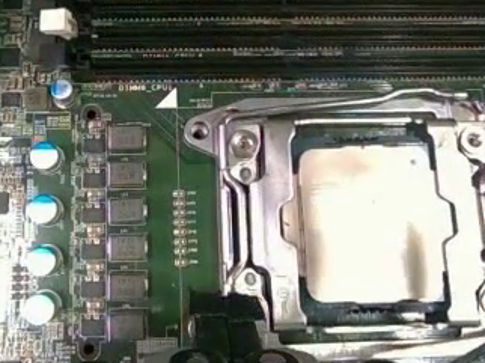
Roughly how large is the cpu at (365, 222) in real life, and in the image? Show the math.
Actual span: about 5.0 cm
Edge pixels: (282, 222), (454, 222)
Span in the image = 454 - 282 = 172 px
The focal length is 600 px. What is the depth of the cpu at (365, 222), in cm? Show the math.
Depth = focal length * actual span / span in the image = 600 * 5.0 / 172 = 17.4 cm
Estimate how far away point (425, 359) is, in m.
0.167
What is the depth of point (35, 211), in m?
0.166
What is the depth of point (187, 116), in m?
0.183
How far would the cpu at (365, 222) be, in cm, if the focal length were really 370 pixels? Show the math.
Depth = focal length * actual span / span in the image = 370 * 5.0 / 172 = 10.8 cm
